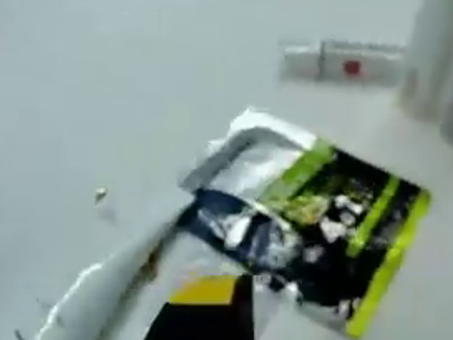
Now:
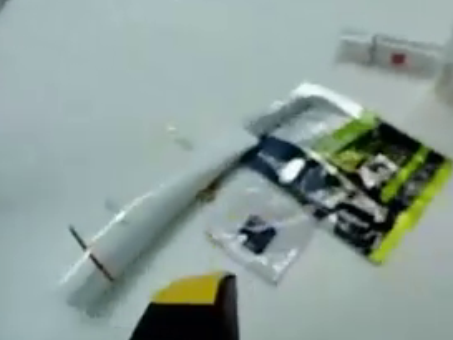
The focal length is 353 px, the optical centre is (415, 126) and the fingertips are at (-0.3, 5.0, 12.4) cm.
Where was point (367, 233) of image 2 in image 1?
[337, 303]
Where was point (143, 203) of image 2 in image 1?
[80, 290]
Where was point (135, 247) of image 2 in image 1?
out of view
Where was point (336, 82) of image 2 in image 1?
[281, 105]
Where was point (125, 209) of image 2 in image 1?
[60, 302]
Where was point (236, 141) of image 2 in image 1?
[171, 201]
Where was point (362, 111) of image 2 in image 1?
[315, 141]
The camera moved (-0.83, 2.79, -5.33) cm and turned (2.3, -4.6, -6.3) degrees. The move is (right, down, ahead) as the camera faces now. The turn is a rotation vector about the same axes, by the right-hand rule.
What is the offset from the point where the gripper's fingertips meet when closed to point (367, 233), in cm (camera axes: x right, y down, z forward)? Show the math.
Same point in image 1: (337, 303)
Lens distortion: too large to triangulate
Depth by eye: about 23.0 cm
Right of the camera: about -3.2 cm
Down from the camera: about 7.2 cm
Offset = (right, down, depth) - fingertips = (-3.2, 7.2, 23.0) - (-0.3, 5.0, 12.4) = (-2.9, 2.2, 10.6) cm
Between the fingers? no
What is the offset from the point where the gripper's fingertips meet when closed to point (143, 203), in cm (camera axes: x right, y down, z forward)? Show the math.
Same point in image 1: (80, 290)
Lens distortion: too large to triangulate
Depth by eye: about 16.5 cm
Right of the camera: about -16.7 cm
Down from the camera: about 4.7 cm
Offset = (right, down, depth) - fingertips = (-16.7, 4.7, 16.5) - (-0.3, 5.0, 12.4) = (-16.4, -0.3, 4.1) cm
Between the fingers? no
